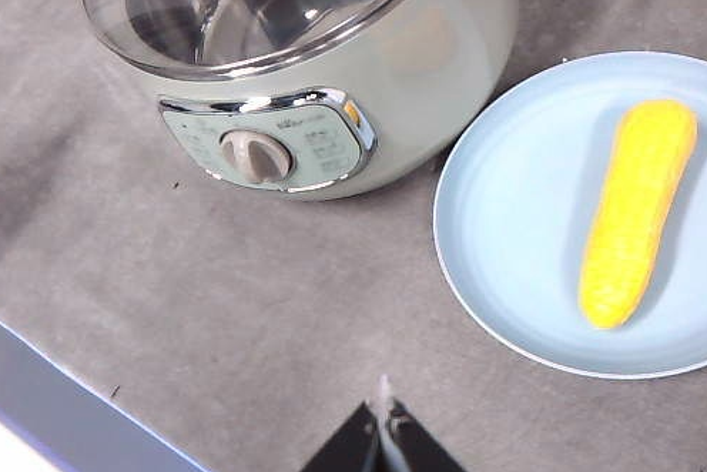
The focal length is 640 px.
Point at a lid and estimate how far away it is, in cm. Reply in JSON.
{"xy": [186, 14], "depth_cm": 43.8}
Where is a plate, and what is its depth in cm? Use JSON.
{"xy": [523, 173], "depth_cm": 39.6}
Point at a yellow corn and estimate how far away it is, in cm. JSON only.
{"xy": [657, 133], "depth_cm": 34.3}
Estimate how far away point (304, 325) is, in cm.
40.4
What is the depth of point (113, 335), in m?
0.443
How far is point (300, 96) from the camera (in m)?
0.325
